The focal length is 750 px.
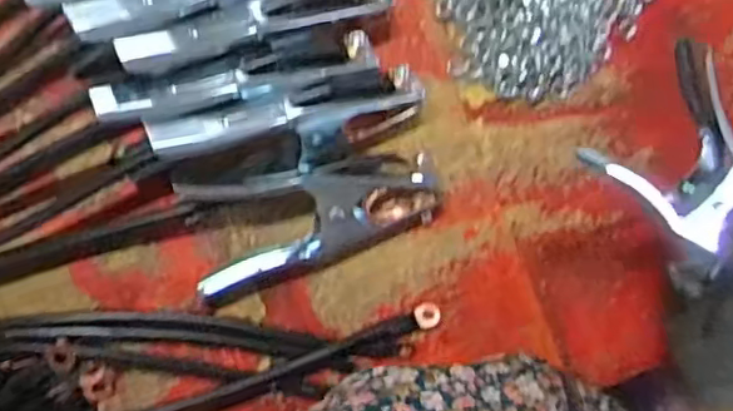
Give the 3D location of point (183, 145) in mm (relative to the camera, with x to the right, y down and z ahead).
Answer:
(-103, -34, 422)

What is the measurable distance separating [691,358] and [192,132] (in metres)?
0.337

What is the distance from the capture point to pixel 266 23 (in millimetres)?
429

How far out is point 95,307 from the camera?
1.538 ft

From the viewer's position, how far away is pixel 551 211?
511mm

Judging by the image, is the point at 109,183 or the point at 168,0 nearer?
the point at 168,0

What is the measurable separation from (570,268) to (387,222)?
0.443 feet

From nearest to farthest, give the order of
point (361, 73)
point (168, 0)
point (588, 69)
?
point (168, 0) < point (361, 73) < point (588, 69)

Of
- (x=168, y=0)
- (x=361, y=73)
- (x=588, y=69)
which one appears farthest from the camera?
(x=588, y=69)

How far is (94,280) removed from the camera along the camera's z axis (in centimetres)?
47.0

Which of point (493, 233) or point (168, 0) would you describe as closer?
point (168, 0)

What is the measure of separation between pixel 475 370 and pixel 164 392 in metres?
0.203

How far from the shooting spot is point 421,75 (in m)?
0.494

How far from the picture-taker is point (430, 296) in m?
0.502

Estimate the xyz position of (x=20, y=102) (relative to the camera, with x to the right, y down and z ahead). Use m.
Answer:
(-0.209, -0.063, 0.453)

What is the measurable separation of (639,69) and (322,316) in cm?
27.7

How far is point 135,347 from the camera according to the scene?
1.547 ft

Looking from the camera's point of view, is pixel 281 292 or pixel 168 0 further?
pixel 281 292

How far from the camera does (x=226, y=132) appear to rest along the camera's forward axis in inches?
16.83

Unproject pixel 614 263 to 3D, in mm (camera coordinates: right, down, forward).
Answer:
(170, 40, 515)

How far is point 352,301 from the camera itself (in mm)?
495

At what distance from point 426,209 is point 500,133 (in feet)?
0.244

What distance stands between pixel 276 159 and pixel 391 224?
0.277ft
